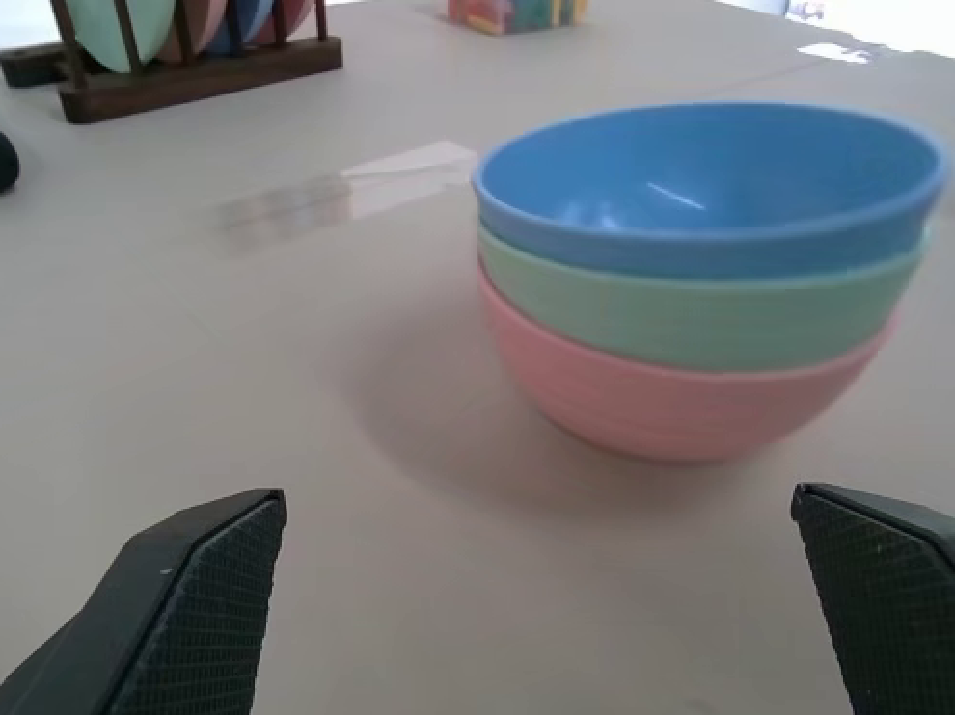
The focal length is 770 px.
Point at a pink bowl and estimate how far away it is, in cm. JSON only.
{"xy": [682, 384], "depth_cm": 19.9}
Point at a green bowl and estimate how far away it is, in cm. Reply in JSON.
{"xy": [697, 299], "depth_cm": 18.4}
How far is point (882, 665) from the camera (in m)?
0.082
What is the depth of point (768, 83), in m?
0.597
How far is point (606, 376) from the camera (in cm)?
20.7
